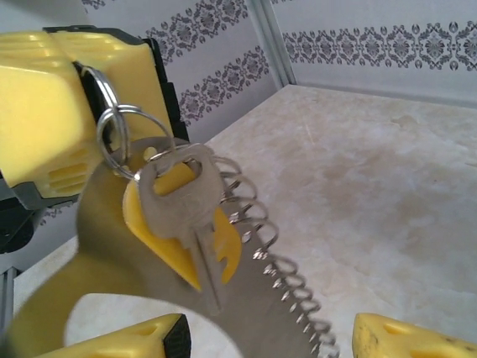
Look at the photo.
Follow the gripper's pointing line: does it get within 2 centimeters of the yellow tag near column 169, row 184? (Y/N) N
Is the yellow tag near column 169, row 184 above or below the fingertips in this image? above
